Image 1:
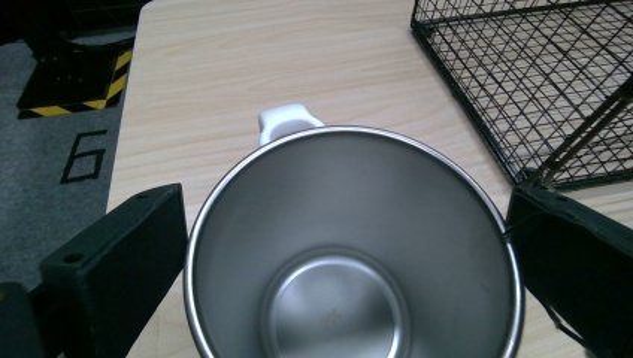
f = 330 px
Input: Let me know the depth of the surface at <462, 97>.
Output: 256 mm
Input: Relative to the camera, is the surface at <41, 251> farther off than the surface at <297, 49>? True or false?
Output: true
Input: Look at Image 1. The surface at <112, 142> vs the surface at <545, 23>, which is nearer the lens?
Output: the surface at <545, 23>
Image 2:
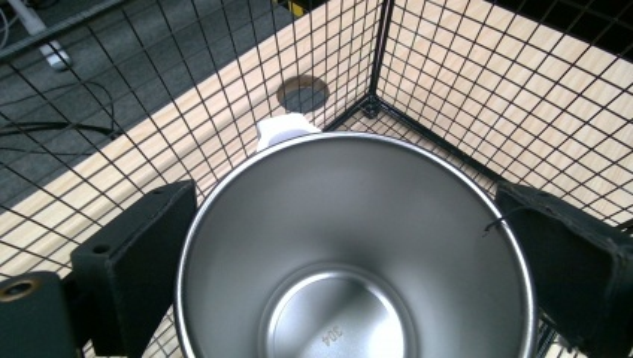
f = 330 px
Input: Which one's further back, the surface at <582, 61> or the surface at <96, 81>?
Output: the surface at <96, 81>
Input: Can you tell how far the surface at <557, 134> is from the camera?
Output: 278 mm
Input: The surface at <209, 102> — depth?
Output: 309 mm
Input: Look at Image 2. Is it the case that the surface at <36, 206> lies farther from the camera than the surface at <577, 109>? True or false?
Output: false
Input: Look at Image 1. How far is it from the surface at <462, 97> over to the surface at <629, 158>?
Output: 116 mm
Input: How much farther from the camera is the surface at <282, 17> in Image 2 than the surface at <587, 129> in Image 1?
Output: 1213 mm
